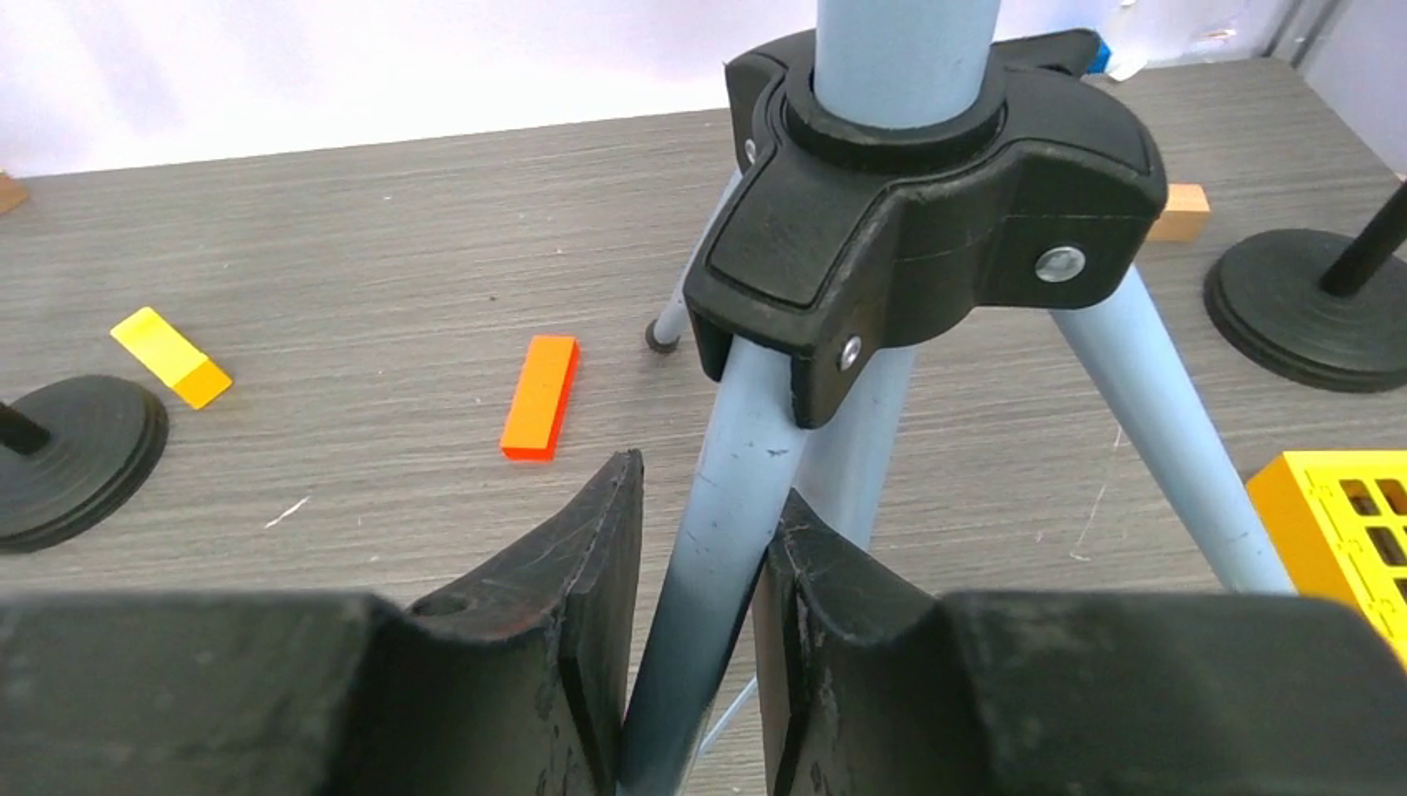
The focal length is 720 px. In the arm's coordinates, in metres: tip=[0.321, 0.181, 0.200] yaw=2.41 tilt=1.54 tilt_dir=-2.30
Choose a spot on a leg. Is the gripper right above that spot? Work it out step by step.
Leg: at (1115, 332)
Spot straight below the gripper: (749, 715)
Error right in the image ≈ 0.094 m
Error up in the image ≈ 0.030 m
Image right, in the arm's axes = (cos(yaw), sin(yaw)) = (cos(2.41), sin(2.41)) = (-0.744, 0.668)
Image up, in the arm's axes = (-sin(yaw), cos(yaw)) = (-0.668, -0.744)
Move = error right · image right + error up · image up = 0.094 · (-0.744, 0.668) + 0.030 · (-0.668, -0.744) = (-0.090, 0.040) m
New position = tip + move = (0.321, 0.181) + (-0.090, 0.040) = (0.231, 0.221) m
Length of the move = √((-0.090)² + 0.040²) = 0.098 m
Lined up (within 0.02 m)? 0.098 ≥ 0.02, so no
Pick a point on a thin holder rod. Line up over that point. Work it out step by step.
Thin holder rod: at (22, 431)
Spot straight below the gripper: (749, 715)
Error right in the image ≈ -0.378 m
Error up in the image ≈ 0.139 m
Image right, in the arm's axes = (cos(yaw), sin(yaw)) = (cos(2.41), sin(2.41)) = (-0.744, 0.668)
Image up, in the arm's axes = (-sin(yaw), cos(yaw)) = (-0.668, -0.744)
Move = error right · image right + error up · image up = -0.378 · (-0.744, 0.668) + 0.139 · (-0.668, -0.744) = (0.188, -0.356) m
New position = tip + move = (0.321, 0.181) + (0.188, -0.356) = (0.509, -0.175) m
Length of the move = √(0.188² + (-0.356)²) = 0.403 m
Lined up before moving (within 0.02 m)? 0.403 ≥ 0.02, so no
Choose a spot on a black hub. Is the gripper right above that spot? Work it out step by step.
Black hub: at (85, 427)
Spot straight below the gripper: (749, 715)
Error right in the image ≈ -0.363 m
Error up in the image ≈ 0.151 m
Image right, in the arm's axes = (cos(yaw), sin(yaw)) = (cos(2.41), sin(2.41)) = (-0.744, 0.668)
Image up, in the arm's axes = (-sin(yaw), cos(yaw)) = (-0.668, -0.744)
Move = error right · image right + error up · image up = -0.363 · (-0.744, 0.668) + 0.151 · (-0.668, -0.744) = (0.169, -0.355) m
New position = tip + move = (0.321, 0.181) + (0.169, -0.355) = (0.490, -0.174) m
Length of the move = √(0.169² + (-0.355)²) = 0.393 m
Lined up (within 0.02 m)? 0.393 ≥ 0.02, so no
